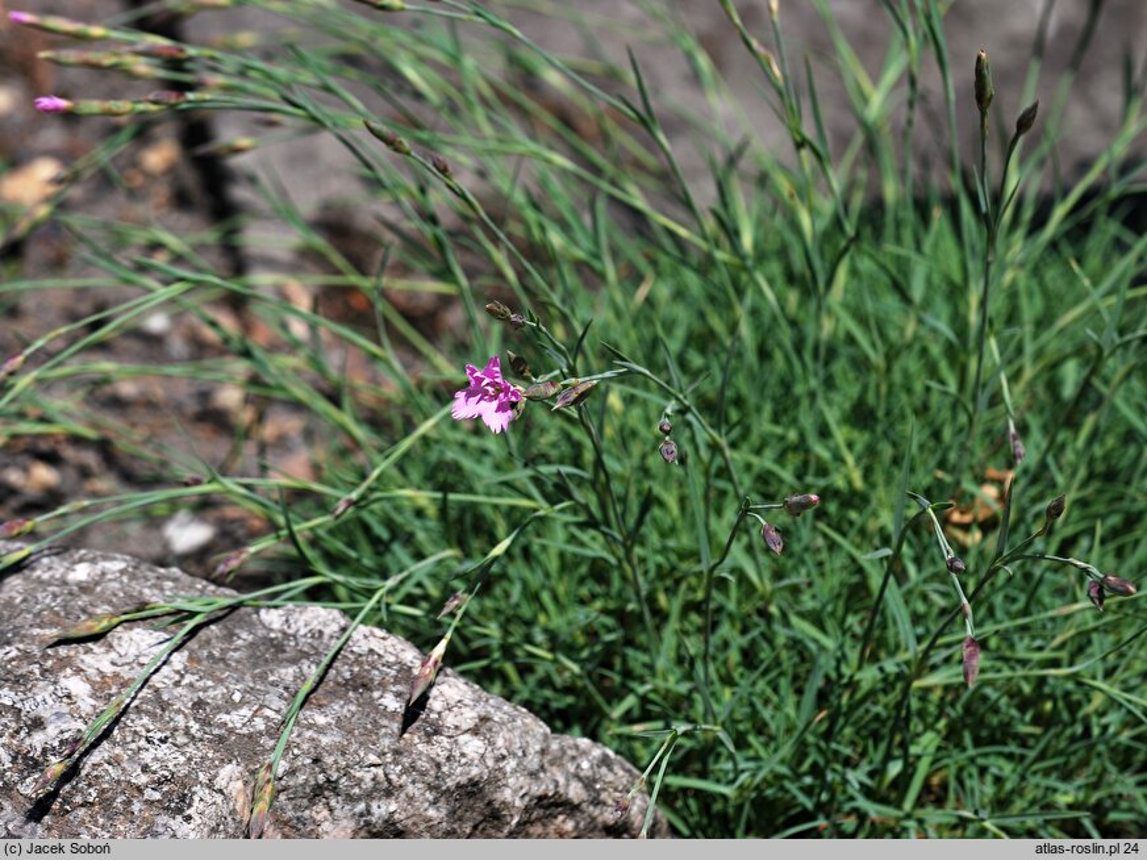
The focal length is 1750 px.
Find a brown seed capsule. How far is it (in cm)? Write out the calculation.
Location: (262, 801)
Opposite edges: (254, 838), (268, 762)
Apparent size = sqrt((268 - 254)^2 + (838 - 762)^2) = 77 px
Real size ≈ 2.2 cm
Depth = focal length * real size / apparent size = 1750 * 2.2 / 77 = 50.0 cm
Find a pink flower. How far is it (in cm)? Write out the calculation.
Location: (487, 397)
Opposite edges: (472, 364), (496, 431)
Apparent size = sqrt((496 - 472)^2 + (431 - 364)^2) = 71 px
Real size ≈ 2.0 cm
Depth = focal length * real size / apparent size = 1750 * 2.0 / 71 = 49.3 cm
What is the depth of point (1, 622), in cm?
56.4
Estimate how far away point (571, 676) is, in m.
0.652
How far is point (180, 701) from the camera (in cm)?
54.7
